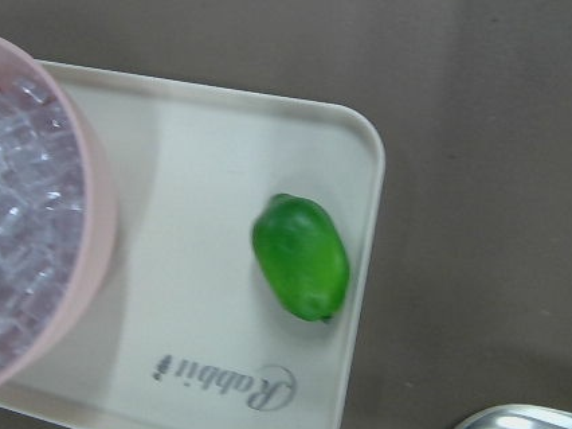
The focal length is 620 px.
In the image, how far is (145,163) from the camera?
0.404 meters

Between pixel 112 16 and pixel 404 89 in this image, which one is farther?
pixel 112 16

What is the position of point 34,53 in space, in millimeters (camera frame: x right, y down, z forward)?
(-176, -113, 431)

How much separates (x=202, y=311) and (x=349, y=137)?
14.0 centimetres

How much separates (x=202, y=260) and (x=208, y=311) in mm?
32

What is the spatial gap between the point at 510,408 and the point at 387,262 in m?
0.100

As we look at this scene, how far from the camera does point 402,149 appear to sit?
14.61 inches

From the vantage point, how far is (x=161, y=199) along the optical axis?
399mm

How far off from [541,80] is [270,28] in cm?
16.9

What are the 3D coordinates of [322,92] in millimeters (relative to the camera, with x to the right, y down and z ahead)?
(23, -77, 385)

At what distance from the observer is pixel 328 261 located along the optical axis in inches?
13.13

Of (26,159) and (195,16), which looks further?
(195,16)

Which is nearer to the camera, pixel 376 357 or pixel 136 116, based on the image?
pixel 376 357

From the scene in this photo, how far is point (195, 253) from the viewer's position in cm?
39.1

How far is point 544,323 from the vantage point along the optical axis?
34.6 centimetres

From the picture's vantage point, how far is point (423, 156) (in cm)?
36.8

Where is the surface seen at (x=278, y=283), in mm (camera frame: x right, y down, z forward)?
(-4, 37, 335)

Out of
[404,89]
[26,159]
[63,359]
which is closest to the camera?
[26,159]

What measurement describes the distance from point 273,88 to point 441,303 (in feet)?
0.547

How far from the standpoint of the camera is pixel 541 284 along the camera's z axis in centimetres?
34.8

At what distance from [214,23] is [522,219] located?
0.230 meters

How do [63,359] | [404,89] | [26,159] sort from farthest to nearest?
[63,359] → [404,89] → [26,159]

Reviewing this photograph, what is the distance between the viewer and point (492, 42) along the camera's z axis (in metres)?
0.365
